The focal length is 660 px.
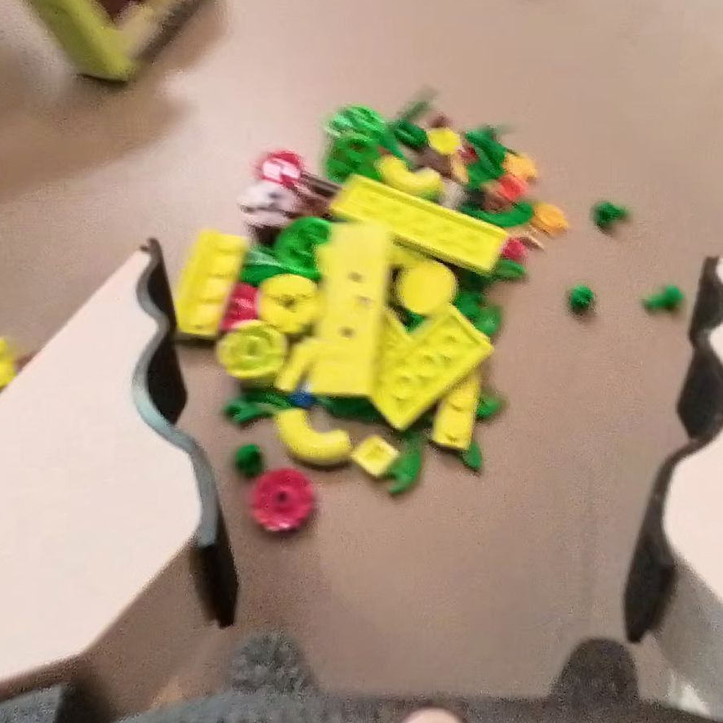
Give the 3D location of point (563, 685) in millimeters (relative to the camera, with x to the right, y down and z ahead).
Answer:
(19, 29, 61)

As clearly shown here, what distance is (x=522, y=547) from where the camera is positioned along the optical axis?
6.36 inches

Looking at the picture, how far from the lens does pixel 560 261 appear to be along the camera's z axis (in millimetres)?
191

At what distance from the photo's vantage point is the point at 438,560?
0.533 feet

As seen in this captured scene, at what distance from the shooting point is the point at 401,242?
0.596 feet

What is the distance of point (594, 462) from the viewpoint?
16.7 cm

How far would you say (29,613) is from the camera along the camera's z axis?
2.76 inches

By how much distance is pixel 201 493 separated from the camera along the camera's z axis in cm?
8.0

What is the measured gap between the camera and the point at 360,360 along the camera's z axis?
16.7cm

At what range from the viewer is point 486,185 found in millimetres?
197
